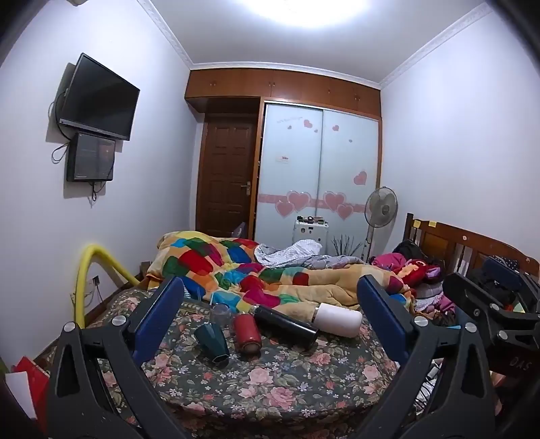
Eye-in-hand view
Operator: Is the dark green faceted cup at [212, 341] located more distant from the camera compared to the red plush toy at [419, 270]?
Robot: no
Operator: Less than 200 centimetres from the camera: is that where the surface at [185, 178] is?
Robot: no
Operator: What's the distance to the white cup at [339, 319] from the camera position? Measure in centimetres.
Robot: 49
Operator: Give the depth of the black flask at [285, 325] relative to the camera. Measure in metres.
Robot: 0.49
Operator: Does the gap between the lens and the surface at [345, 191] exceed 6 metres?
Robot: no
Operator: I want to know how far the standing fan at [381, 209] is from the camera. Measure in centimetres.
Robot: 185
